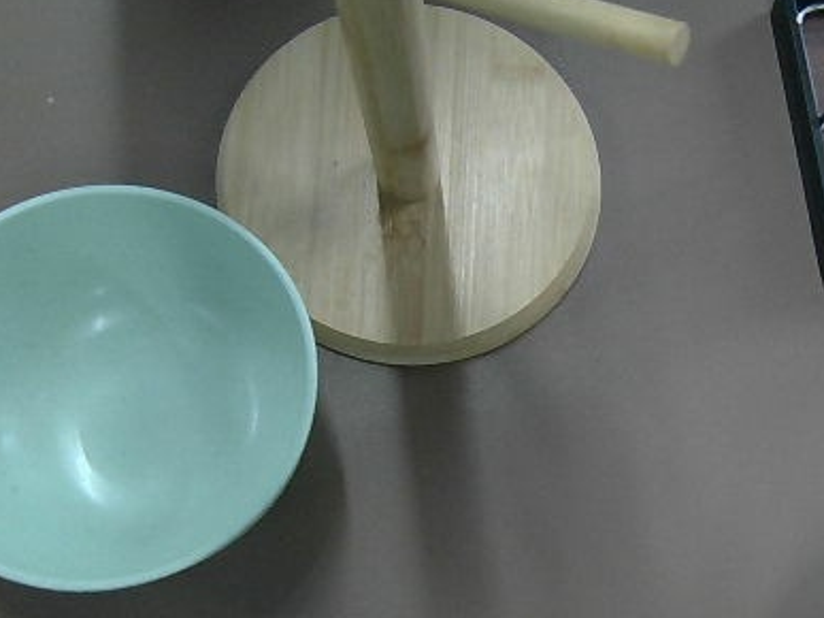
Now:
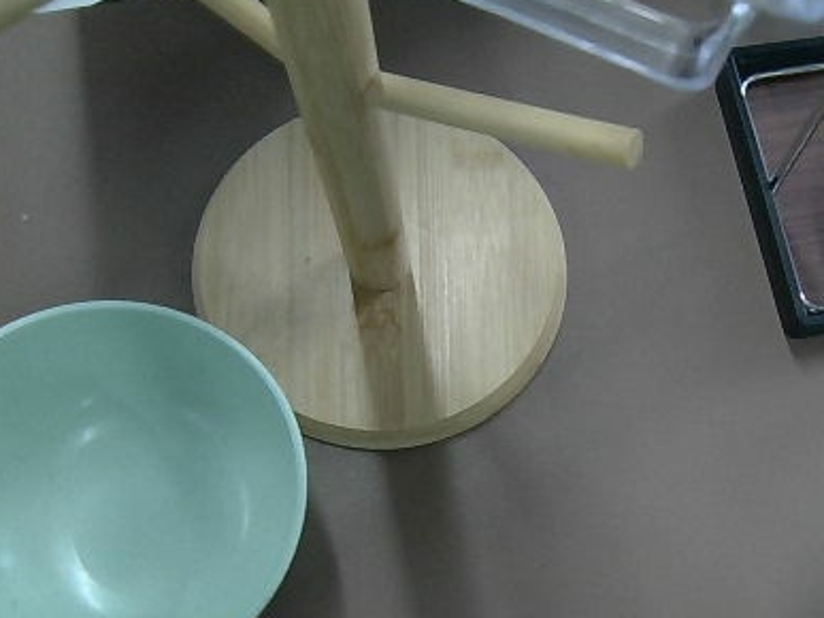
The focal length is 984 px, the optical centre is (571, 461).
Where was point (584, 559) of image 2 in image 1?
[596, 492]
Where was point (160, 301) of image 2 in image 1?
[180, 191]
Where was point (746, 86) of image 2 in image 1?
[802, 16]
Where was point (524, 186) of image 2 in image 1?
[563, 104]
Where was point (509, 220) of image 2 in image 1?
[545, 138]
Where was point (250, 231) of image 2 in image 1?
[278, 130]
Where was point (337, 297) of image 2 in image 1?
[362, 205]
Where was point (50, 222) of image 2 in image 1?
[75, 108]
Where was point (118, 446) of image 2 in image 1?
[129, 340]
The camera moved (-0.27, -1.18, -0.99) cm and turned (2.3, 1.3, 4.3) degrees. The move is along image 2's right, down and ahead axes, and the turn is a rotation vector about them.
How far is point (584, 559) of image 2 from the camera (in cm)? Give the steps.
Same point in image 1: (596, 492)
Lens distortion: small
With the camera's turn undone = (596, 492) rotated by (-2.3, -1.3, -4.3) degrees = (577, 530)
Parallax in y = 530 − 559 = -29 px
Pixels from centre = 530 − 461 = 69 px
Depth = (focal length × move down − pixels from centre × move ahead) / parallax = (984 × (-1.18) − 69 × (-0.99)) / (-29) = (-1161.12 − (-68.31)) / (-29) = -1092.81 / (-29) = 37.7 cm
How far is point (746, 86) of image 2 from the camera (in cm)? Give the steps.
Same point in image 1: (802, 16)
Lens distortion: small
With the camera's turn undone = (802, 16) rotated by (-2.3, -1.3, -4.3) degrees = (743, 50)
Parallax in y = 50 − 86 = -36 px
Pixels from centre = 50 − 461 = -411 px
Depth = (focal length × move down − pixels from centre × move ahead) / parallax = (984 × (-1.18) − (-411) × (-0.99)) / (-36) = (-1161.12 − 406.89) / (-36) = -1568.01 / (-36) = 43.6 cm
